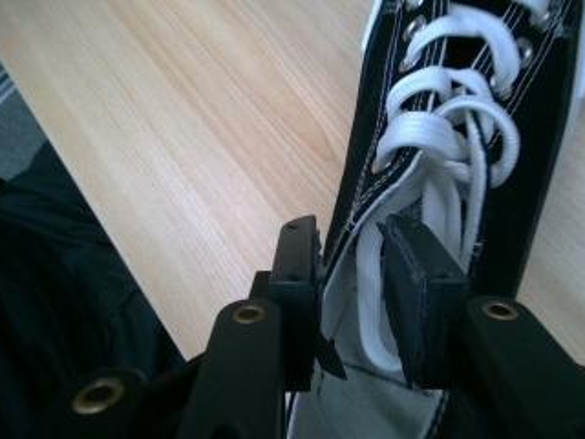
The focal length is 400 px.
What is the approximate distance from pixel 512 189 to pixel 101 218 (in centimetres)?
21.0

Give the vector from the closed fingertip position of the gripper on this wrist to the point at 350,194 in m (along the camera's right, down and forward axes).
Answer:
(0.001, -0.014, 0.004)

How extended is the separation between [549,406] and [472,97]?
0.304 ft

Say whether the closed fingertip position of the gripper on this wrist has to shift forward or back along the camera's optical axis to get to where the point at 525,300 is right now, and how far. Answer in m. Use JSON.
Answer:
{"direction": "forward", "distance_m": 0.047}

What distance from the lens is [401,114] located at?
121 mm

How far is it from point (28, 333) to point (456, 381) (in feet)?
0.885

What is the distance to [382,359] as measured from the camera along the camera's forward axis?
0.111 metres

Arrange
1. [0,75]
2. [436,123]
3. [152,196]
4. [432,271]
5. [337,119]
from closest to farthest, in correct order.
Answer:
[432,271] < [436,123] < [337,119] < [152,196] < [0,75]

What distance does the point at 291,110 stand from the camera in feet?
0.681

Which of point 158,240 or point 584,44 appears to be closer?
point 584,44

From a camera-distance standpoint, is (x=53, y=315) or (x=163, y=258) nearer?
(x=163, y=258)

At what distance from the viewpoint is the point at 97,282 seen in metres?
0.286

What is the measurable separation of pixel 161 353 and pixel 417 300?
0.241m

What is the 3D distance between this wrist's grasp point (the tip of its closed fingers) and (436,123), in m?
0.042

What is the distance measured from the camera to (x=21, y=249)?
1.013ft

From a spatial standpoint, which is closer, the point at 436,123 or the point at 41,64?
the point at 436,123

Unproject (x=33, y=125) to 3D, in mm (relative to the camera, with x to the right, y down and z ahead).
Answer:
(-742, -272, 1189)

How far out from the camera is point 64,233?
30.9 centimetres

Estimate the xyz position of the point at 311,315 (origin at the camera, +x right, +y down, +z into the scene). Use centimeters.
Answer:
(0.4, 1.8, 7.7)

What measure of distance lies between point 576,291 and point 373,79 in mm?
118

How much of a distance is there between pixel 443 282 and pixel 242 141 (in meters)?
0.163

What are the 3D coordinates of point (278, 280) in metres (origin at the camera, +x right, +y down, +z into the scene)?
(-0.002, 0.012, 0.076)

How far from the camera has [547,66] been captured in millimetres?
129

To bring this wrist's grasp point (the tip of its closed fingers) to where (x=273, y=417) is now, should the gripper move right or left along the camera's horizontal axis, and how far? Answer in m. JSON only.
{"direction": "left", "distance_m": 0.019}

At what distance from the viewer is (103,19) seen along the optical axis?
26.2 centimetres

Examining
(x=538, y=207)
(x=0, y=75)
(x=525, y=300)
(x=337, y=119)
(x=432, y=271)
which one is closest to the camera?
(x=432, y=271)

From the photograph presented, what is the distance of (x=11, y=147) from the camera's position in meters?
1.205
